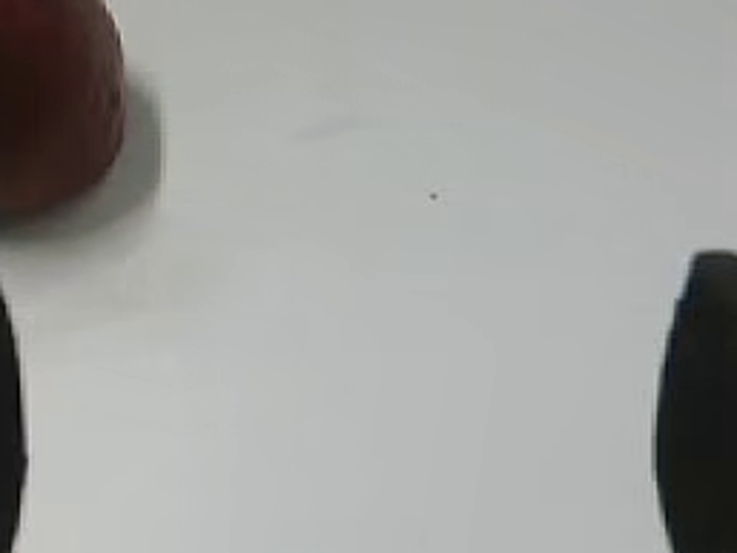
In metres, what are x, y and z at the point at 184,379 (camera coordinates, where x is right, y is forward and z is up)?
(-0.050, 0.391, -0.028)

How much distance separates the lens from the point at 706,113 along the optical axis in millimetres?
416

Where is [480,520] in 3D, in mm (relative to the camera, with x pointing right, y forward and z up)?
(28, 364, -60)

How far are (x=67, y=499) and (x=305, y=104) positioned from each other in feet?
0.446

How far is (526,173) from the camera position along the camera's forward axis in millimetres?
412

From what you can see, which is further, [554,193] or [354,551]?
[554,193]

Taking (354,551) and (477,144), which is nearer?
(354,551)

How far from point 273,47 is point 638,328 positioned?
147 millimetres

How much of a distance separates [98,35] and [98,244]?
0.064 metres

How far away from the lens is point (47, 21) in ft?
1.199

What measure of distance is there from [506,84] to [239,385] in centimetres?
12.4

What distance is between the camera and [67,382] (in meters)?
0.395

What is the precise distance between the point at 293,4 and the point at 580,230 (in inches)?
4.91

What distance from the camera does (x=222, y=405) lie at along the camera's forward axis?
38.6cm

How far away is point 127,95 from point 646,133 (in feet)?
0.519

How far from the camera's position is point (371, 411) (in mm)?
382

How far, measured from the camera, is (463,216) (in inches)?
16.02

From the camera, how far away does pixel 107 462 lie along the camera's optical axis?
383mm

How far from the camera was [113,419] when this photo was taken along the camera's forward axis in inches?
15.30

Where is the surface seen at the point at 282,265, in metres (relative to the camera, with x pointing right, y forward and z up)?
(-0.025, 0.405, 0.003)
